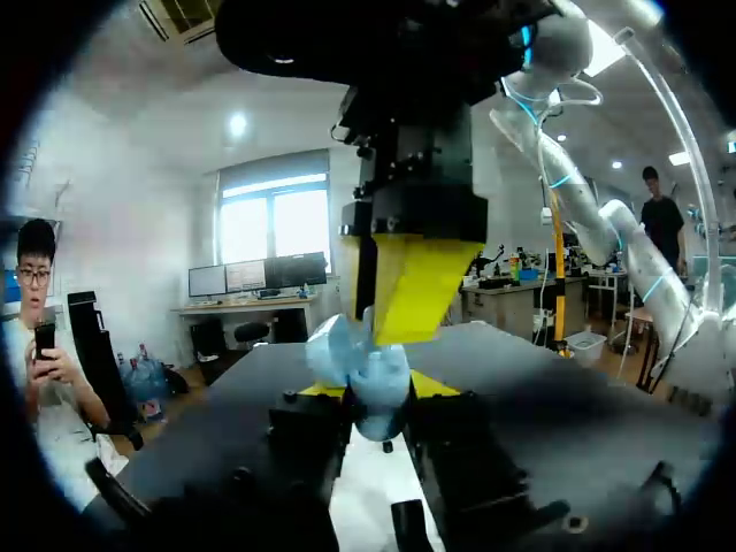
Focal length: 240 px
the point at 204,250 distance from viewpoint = 249 centimetres
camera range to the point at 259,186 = 267 centimetres
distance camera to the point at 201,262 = 248 centimetres
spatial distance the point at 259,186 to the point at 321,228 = 103 centimetres
